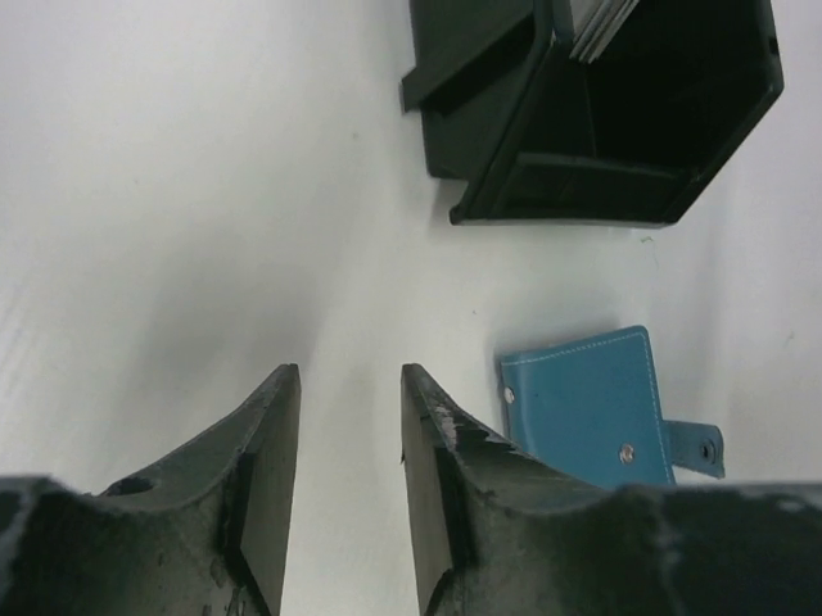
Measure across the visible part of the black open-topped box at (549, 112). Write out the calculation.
Physical size ≈ 12.9 cm
Opposite edges: (421, 112), (764, 112)
Size in pixels = 764 - 421 = 343 px
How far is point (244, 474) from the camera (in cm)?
8.3
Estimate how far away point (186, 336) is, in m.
0.173
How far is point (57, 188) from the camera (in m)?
0.161
